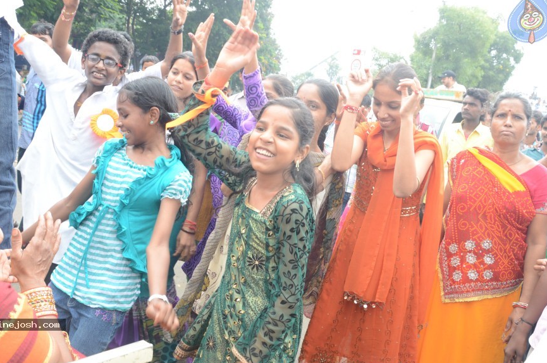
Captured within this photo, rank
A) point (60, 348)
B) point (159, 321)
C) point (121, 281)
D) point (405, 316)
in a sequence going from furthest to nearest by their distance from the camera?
point (405, 316)
point (121, 281)
point (159, 321)
point (60, 348)

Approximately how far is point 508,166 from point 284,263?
168 centimetres

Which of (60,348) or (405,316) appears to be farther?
(405,316)

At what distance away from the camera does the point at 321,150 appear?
316 cm

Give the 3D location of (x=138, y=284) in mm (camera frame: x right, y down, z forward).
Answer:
(-648, 494, 2402)

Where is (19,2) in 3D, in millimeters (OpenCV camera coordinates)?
(-1154, -815, 2263)

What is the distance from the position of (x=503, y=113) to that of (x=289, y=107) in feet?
4.99

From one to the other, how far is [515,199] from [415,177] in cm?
69

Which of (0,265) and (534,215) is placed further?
(534,215)

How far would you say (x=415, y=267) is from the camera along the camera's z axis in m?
2.73

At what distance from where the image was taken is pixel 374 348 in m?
2.69

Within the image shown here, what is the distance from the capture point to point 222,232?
7.80ft

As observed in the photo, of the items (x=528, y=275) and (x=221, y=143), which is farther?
(x=528, y=275)

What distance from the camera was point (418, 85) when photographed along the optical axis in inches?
97.4

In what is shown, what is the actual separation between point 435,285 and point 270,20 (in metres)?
22.8

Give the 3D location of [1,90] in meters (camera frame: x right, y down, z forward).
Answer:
(-1.17, -0.39, 2.14)

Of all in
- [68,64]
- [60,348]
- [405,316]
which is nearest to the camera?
[60,348]

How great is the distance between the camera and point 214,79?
7.25ft

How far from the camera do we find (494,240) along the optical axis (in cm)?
284

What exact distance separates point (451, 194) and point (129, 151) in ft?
6.13

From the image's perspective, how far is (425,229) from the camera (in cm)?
274

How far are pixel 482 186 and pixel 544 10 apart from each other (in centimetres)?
409

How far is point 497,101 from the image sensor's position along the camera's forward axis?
3108mm
